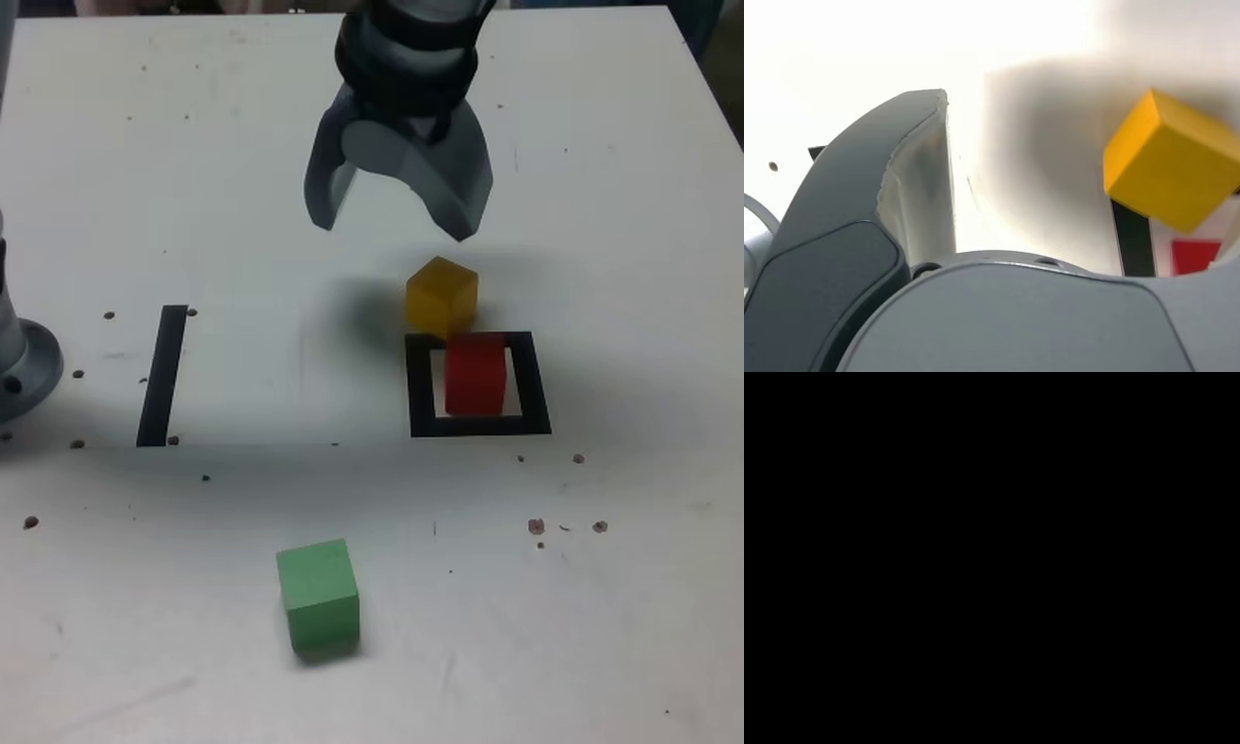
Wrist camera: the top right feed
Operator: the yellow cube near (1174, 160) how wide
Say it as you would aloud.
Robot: five centimetres
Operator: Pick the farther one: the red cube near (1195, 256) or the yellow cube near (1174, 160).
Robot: the red cube
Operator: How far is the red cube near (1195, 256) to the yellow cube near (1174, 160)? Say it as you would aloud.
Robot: nine centimetres
